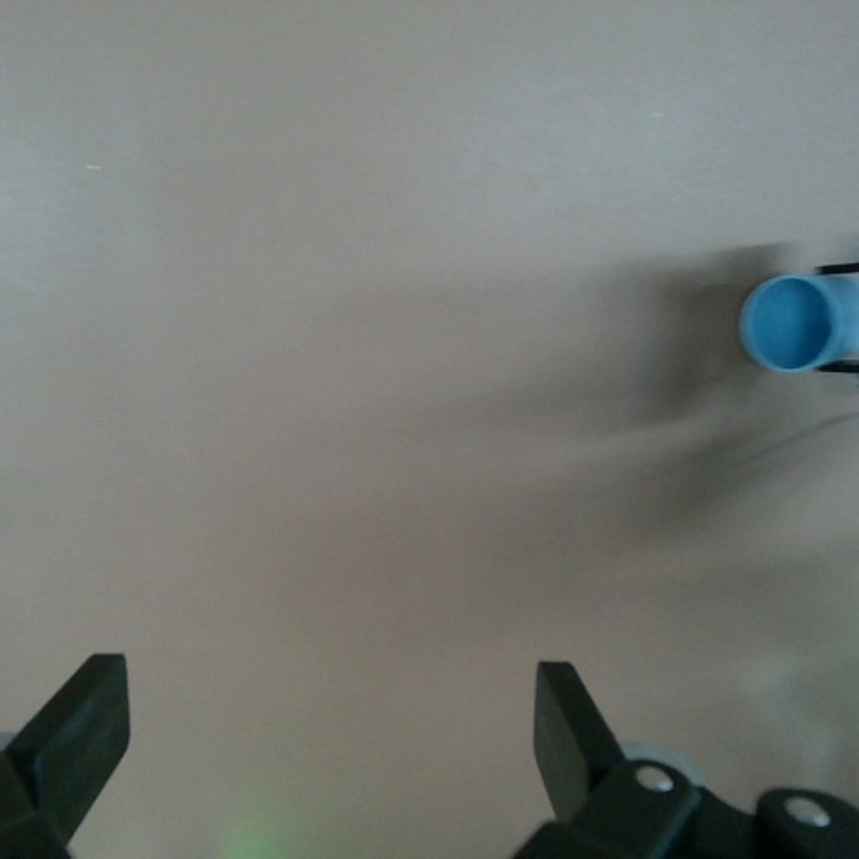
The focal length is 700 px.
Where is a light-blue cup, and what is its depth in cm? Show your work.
Location: (802, 321)
Opposite edges: (820, 274), (820, 364)
Apparent size = 364 − 274 = 90 px
True size ≈ 6.8 cm
Depth = focal length × true size / apparent size = 700 × 6.8 / 90 = 52.9 cm
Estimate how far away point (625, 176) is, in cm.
55.3
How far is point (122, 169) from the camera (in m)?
0.48
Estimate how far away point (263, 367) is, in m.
0.54
